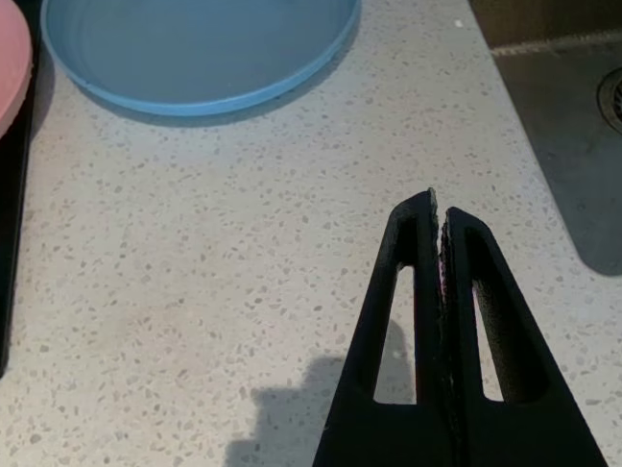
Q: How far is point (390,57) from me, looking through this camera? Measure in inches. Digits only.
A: 15.3
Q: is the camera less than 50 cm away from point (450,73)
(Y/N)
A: Y.
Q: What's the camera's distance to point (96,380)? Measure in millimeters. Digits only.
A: 288
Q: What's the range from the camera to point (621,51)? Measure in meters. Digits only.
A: 0.669
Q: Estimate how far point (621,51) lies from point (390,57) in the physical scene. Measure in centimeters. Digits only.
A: 42.1
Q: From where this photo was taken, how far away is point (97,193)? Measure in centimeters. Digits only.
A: 34.3
